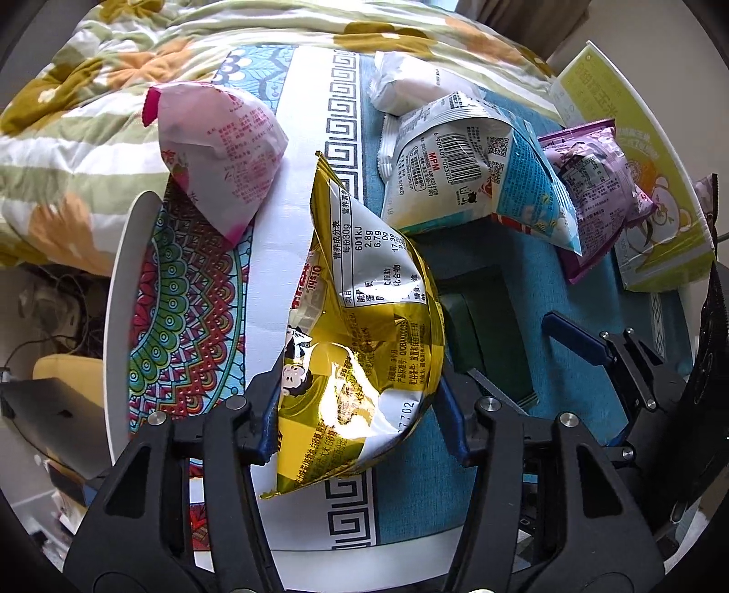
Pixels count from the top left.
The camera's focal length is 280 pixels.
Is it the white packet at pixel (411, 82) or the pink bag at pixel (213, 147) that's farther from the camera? The white packet
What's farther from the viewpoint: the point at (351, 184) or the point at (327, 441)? The point at (351, 184)
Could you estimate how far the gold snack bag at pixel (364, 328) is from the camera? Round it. 9 cm
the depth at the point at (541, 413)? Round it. 15 cm
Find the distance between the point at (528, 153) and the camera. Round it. 12 cm
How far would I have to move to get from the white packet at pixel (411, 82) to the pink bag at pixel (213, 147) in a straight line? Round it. 14 cm
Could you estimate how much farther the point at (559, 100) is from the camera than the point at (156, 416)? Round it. 19 cm
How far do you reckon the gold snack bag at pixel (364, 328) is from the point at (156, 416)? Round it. 7 cm
